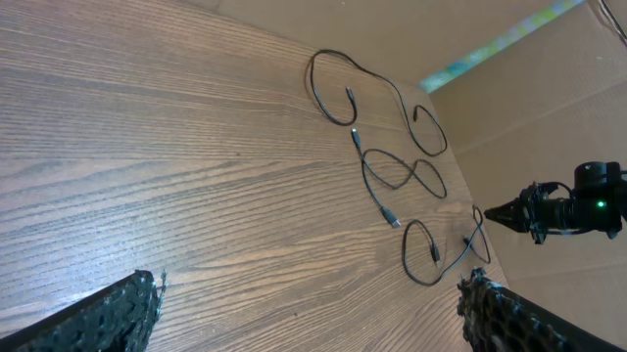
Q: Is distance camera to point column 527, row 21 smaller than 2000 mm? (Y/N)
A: Y.
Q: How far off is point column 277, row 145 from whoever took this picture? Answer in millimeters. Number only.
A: 479
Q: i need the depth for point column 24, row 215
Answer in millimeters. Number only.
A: 256
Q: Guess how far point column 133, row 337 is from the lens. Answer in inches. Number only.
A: 3.3
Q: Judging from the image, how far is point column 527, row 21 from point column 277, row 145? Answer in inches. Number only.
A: 30.8
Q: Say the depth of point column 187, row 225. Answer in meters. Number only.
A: 0.343
